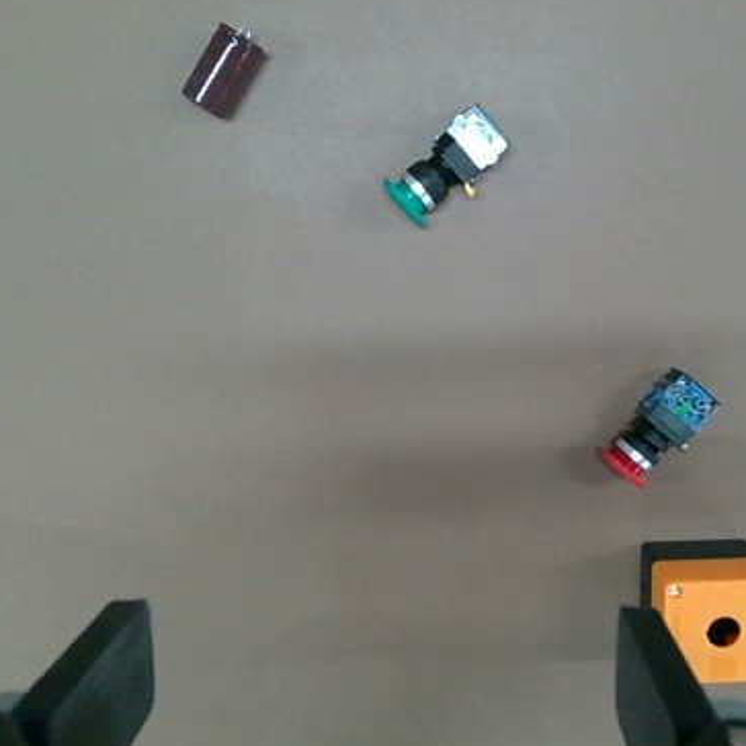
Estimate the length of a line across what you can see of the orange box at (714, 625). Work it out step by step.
True size ≈ 9.0 cm
Edges: (714, 542), (714, 681)
Size in pixels = 681 - 542 = 139 px
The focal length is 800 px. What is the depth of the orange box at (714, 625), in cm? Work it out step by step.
Distance = focal length * true size / size in pixels = 800 * 9.0 / 139 = 51.8 cm
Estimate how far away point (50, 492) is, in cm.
55.4
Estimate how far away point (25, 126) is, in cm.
51.4
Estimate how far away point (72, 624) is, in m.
0.570
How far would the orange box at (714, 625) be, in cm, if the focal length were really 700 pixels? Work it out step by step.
Distance = focal length * true size / size in pixels = 700 * 9.0 / 139 = 45.3 cm
